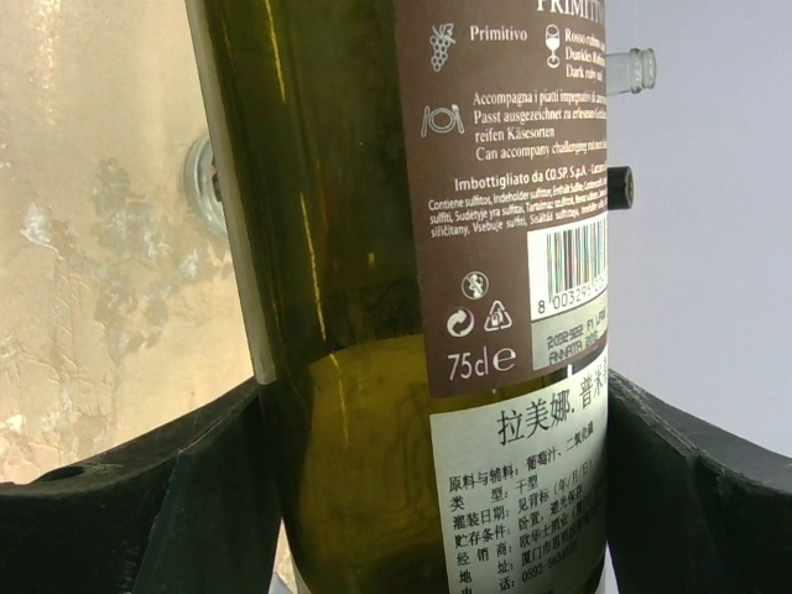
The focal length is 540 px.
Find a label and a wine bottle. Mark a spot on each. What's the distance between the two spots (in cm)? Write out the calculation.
Label: pixel (500, 61), depth: about 7.8 cm
Wine bottle: pixel (405, 111), depth: about 7.7 cm
Gap across the image: about 1.6 cm
Depth gap = 7.8 - 7.7 = 0.1 cm
Distance = sqrt(gap across the image^2 + depth gap^2) = sqrt(1.6^2 + 0.1^2) = 1.6 cm
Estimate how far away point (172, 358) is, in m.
0.388
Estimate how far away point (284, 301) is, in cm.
9.2
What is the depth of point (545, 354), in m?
0.091
